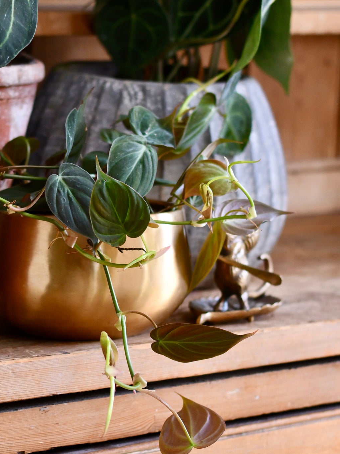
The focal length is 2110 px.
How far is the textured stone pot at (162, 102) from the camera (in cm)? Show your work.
Edges: (35, 97), (286, 206)
Physical size ~ 24.3 cm
Size in pixels = sqrt((286 - 35)**2 + (206 - 97)**2) = 274 px
Depth = focal length * physical size / size in pixels = 2110 * 24.3 / 274 = 187.1 cm
